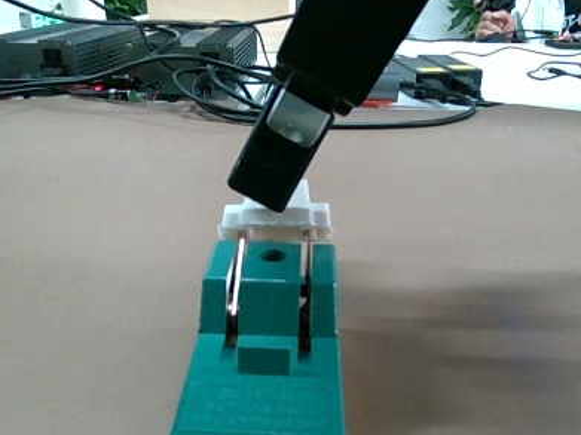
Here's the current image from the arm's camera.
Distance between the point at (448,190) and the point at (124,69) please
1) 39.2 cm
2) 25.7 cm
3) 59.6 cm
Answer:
1
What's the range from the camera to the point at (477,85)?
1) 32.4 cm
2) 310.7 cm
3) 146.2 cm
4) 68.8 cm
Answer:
4
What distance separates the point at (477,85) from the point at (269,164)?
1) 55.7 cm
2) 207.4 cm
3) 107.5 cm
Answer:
1
